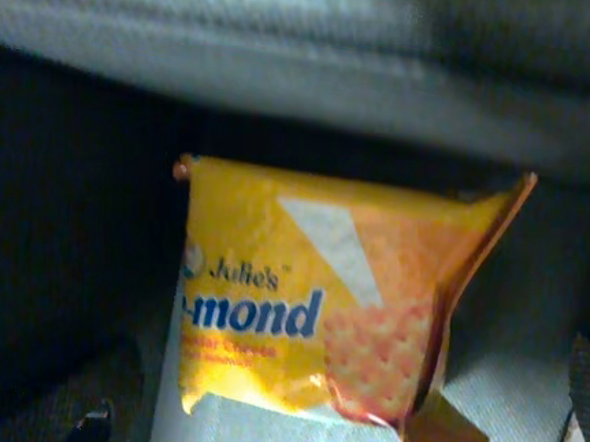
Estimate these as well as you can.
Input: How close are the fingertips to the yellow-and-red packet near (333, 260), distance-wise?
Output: roughly 2.7cm
